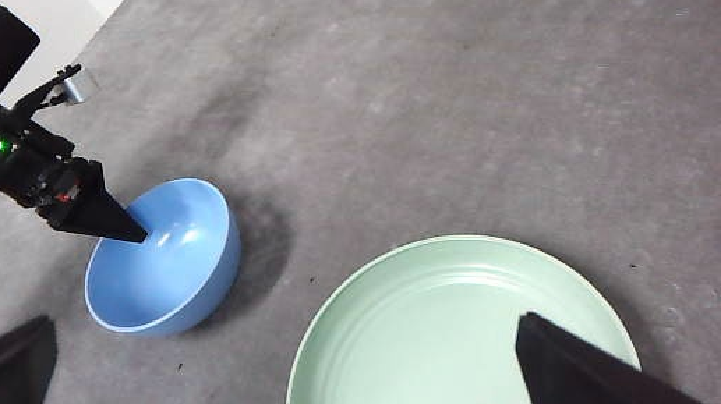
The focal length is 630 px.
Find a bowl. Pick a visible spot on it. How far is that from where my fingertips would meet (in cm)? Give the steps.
Where the fingertips would meet: at (290, 334), depth ~ 12.3 cm
Bowl: at (155, 286), depth ~ 52.1 cm
Forward = object depth - fingertip depth = 52.1 - 12.3 = 39.8 cm
Right of the fingertips ~ -10.9 cm
Down from the fingertips ~ 5.6 cm
Total distance = sqrt(forward**2 + right**2 + down**2) = sqrt(39.8**2 + (-10.9)**2 + 5.6**2) = 41.6 cm
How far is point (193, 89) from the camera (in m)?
0.69
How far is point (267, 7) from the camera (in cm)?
71.6
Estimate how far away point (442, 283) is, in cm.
41.0
